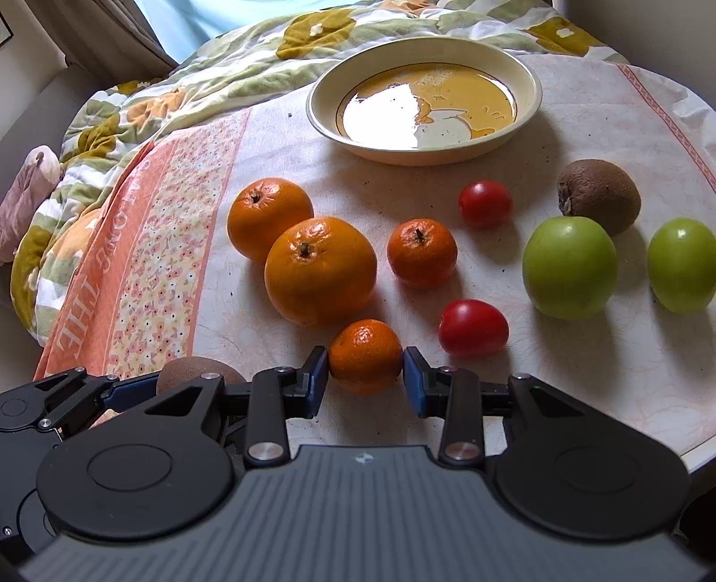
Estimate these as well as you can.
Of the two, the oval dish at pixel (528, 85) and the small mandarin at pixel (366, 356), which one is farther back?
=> oval dish
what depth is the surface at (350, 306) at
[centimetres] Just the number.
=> 16.9
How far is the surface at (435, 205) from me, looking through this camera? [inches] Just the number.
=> 8.5
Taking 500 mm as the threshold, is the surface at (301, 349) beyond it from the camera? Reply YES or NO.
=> NO
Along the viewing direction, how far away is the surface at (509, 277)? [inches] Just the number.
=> 7.1
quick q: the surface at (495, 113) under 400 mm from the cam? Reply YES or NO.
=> YES
